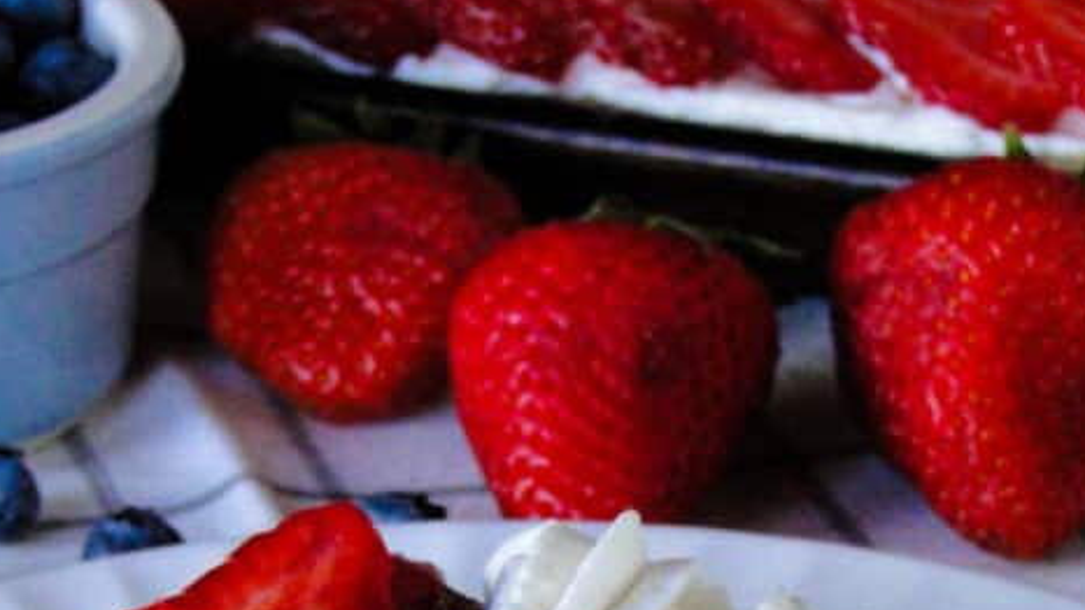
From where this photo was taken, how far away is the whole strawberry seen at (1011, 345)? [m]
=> Close to 0.430 metres.
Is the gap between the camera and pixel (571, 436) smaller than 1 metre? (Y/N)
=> Y
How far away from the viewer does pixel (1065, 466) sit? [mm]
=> 434 millimetres, roughly.
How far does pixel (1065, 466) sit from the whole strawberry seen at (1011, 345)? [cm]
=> It's about 1.3 centimetres.
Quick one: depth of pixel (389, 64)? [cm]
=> 48.1 centimetres.
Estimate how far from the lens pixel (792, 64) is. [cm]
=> Pixel (792, 64) sits about 46.2 centimetres away.
